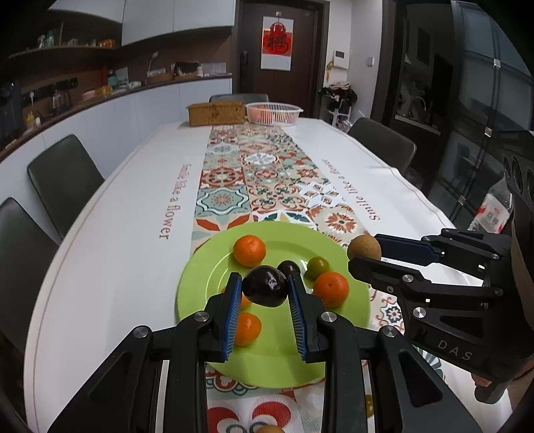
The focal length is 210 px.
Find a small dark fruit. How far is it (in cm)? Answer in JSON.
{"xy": [264, 286], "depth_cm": 11.0}
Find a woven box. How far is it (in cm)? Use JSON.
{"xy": [225, 112], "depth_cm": 78.7}
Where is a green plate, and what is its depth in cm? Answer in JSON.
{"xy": [269, 363], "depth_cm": 16.0}
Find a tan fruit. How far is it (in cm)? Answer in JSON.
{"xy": [364, 245], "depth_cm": 13.1}
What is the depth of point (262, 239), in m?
0.281
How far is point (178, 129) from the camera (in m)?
0.800
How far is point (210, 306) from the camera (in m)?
0.089
